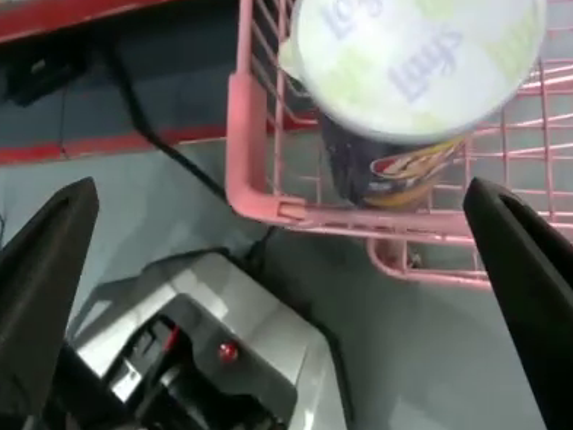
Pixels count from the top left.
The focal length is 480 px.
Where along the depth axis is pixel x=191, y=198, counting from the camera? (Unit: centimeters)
Roughly 100.4 centimeters

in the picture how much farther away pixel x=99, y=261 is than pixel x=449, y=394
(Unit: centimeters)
Roughly 27.2 centimeters

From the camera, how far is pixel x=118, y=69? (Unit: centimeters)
Roughly 101.6 centimeters

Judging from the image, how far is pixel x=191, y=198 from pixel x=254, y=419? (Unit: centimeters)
Roughly 45.4 centimeters

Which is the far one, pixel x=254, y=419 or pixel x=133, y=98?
Pixel x=133, y=98

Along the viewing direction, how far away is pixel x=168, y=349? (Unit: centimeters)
Roughly 84.0 centimeters

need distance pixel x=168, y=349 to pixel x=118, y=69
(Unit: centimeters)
Roughly 60.7 centimeters

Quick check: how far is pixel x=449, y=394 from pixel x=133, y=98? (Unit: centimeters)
Roughly 82.7 centimeters

